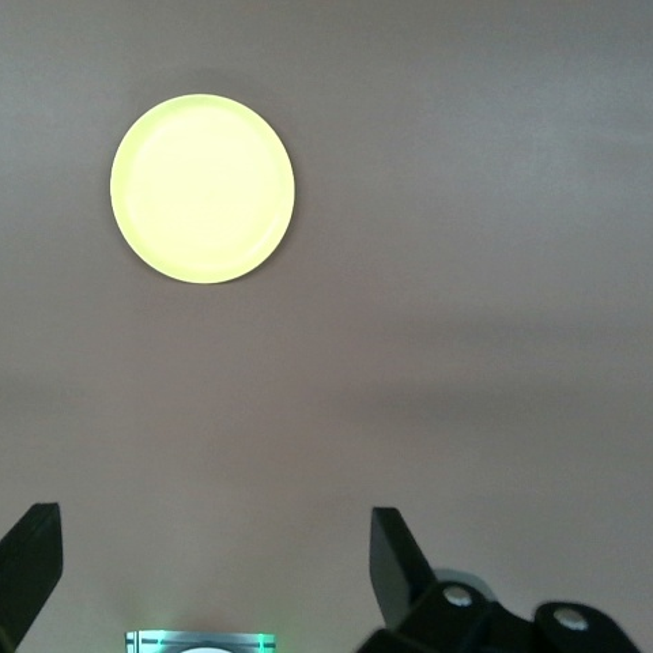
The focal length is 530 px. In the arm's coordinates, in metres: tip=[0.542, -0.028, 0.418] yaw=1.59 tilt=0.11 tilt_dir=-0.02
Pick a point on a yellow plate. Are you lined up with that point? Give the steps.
Yellow plate: pixel (203, 188)
Spot straight below the gripper: (243, 298)
Error right in the image ≈ -0.041 m
Error up in the image ≈ 0.117 m
Image right, in the arm's axes = (cos(yaw), sin(yaw)) = (cos(1.59), sin(1.59)) = (-0.019, 1.000)
Image up, in the arm's axes = (-sin(yaw), cos(yaw)) = (-1.000, -0.019)
Move = error right * image right + error up * image up = -0.041 * (-0.019, 1.000) + 0.117 * (-1.000, -0.019) = (-0.116, -0.043) m
New position = tip + move = (0.542, -0.028) + (-0.116, -0.043) = (0.426, -0.071) m
Distance to move = sqrt((-0.116)^2 + (-0.043)^2) = 0.124 m
Lined up (within 0.02 m)? 0.124 >= 0.02, so no
